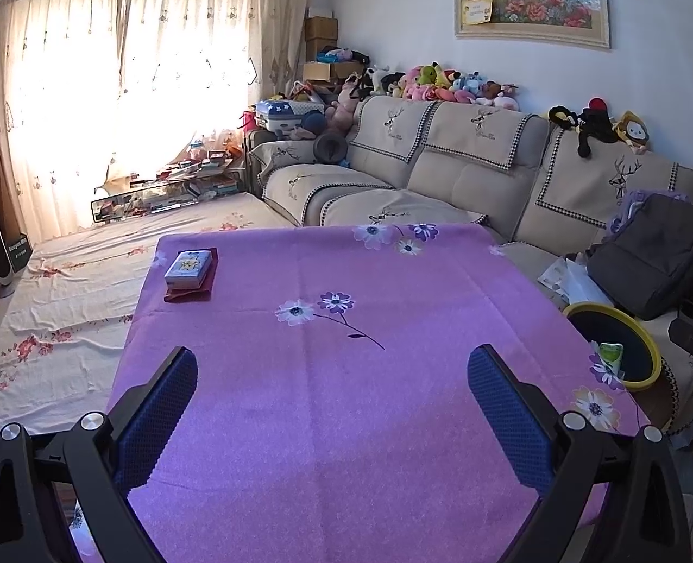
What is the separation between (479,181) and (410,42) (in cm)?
125.0

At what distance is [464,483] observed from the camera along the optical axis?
0.760 feet

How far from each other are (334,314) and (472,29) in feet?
6.488

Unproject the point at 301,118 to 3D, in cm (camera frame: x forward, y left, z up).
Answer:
(222.0, 31.9, 119.0)

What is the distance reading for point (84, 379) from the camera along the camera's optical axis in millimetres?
847

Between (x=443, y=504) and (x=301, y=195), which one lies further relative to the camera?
(x=301, y=195)

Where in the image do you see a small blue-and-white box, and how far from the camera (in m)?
(187, 269), 0.440 m

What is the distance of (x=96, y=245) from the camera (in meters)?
1.678

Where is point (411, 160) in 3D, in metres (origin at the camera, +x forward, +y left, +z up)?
(1.822, -0.385, 0.691)

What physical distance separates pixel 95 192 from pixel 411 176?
2.434 metres

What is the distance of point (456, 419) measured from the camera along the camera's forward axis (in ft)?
0.953

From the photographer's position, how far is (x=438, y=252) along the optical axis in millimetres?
580

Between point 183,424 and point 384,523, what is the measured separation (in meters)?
0.196

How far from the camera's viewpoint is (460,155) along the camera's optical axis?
5.108 feet

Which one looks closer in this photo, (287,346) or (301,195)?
(287,346)

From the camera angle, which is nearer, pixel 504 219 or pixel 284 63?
pixel 504 219

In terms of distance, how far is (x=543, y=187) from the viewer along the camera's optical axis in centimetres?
124.4

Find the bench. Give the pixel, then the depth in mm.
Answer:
(331, 444), 266 mm

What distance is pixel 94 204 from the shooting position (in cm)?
195.3
